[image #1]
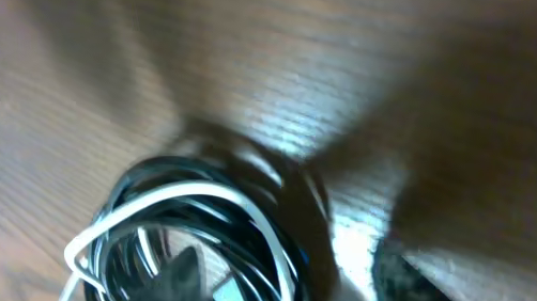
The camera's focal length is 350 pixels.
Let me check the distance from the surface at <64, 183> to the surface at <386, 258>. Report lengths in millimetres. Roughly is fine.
151
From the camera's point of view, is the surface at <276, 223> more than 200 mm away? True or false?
False
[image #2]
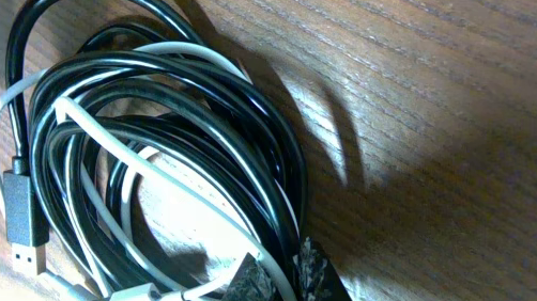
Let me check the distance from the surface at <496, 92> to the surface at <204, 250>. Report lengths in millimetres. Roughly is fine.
94
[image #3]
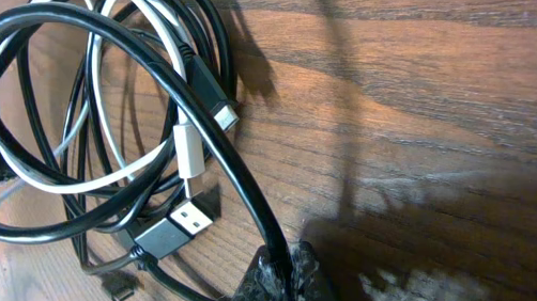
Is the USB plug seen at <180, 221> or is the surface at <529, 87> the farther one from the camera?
USB plug seen at <180, 221>
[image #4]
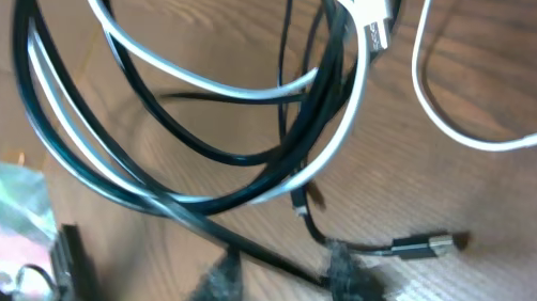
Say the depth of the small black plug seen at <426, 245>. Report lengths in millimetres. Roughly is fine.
192
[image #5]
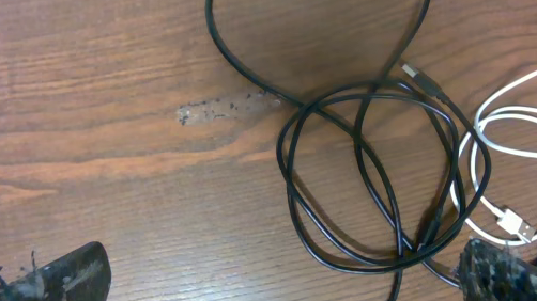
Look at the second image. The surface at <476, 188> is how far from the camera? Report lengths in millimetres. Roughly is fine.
79
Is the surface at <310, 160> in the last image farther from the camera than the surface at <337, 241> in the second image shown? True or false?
True
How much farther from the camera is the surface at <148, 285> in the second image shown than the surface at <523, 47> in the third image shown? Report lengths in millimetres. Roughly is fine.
46
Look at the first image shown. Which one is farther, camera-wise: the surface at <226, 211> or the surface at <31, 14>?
surface at <31, 14>
